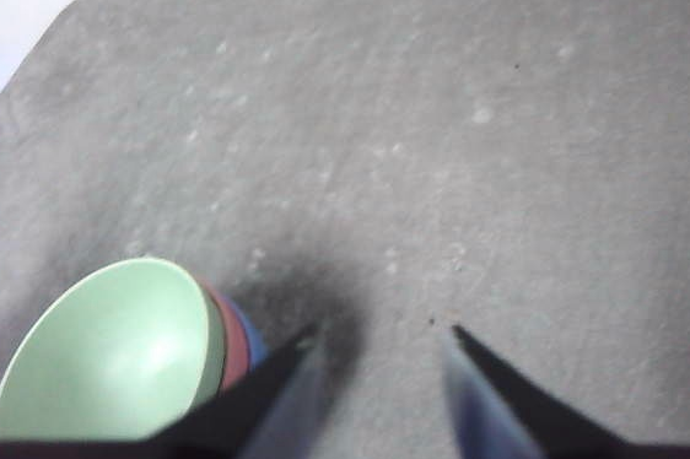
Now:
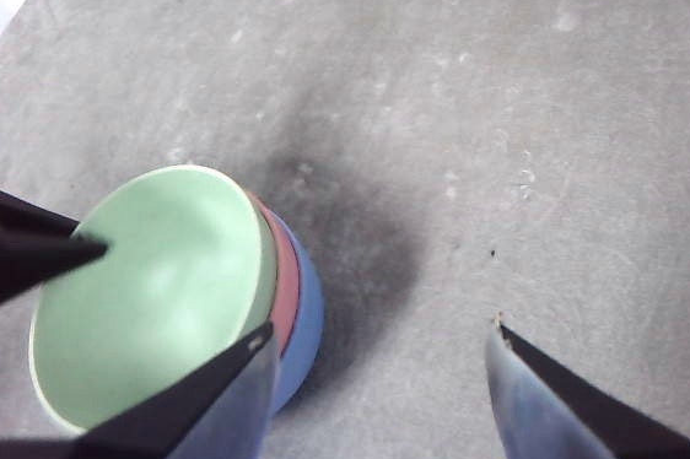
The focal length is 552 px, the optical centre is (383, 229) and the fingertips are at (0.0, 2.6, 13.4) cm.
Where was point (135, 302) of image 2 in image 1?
[96, 392]
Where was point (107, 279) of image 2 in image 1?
[67, 372]
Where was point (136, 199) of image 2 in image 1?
[93, 294]
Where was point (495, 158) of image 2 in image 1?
[429, 235]
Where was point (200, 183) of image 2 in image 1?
[152, 273]
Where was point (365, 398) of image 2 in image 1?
out of view
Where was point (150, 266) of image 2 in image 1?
[109, 357]
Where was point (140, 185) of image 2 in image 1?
[96, 281]
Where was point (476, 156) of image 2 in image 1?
[413, 234]
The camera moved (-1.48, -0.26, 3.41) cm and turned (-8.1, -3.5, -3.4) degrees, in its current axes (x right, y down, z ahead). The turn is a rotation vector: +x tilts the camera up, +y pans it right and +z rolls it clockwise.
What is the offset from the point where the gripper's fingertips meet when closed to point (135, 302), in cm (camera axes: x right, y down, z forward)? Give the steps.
In image 1: (96, 392)
Lens distortion: small
Corrected for the turn = (96, 392) rotated by (8.1, 3.5, 3.4) degrees = (139, 291)
Shift in y = 291 − 302 = -11 px
Pixels from centre = 291 − 229 = 62 px
Depth = (focal length × move down − pixels from centre × move ahead) ÷ shift = (552 × (-0.26) − 62 × 3.41) ÷ (-11) = (-143.52 − 211.42) ÷ (-11) = -354.94 ÷ (-11) = 32.3 cm
Right of the camera = (x − centre x) × depth ÷ focal length = (135 − 383) × 32.3 ÷ 552 = -14.5 cm
Down from the camera = (y − centre y) × depth ÷ focal length = (302 − 229) × 32.3 ÷ 552 = 4.3 cm
Offset = (right, down, depth) − fingertips = (-14.5, 4.3, 32.3) − (0.0, 2.6, 13.4) = (-14.5, 1.7, 18.9) cm
Between the fingers? no
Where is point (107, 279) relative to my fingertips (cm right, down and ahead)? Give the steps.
In image 1: (67, 372)
Lens distortion: small
Corrected for the turn = (67, 372) rotated by (8.1, 3.5, 3.4) degrees = (112, 271)
Shift in y = 271 − 279 = -8 px, too small to triangulate
Depth ≈ 32.3 cm
Right of the camera ≈ -16.0 cm
Down from the camera ≈ 2.9 cm
Offset = (right, down, depth) − fingertips = (-16.0, 2.9, 32.3) − (0.0, 2.6, 13.4) = (-16.0, 0.3, 18.9) cm
Between the fingers? no
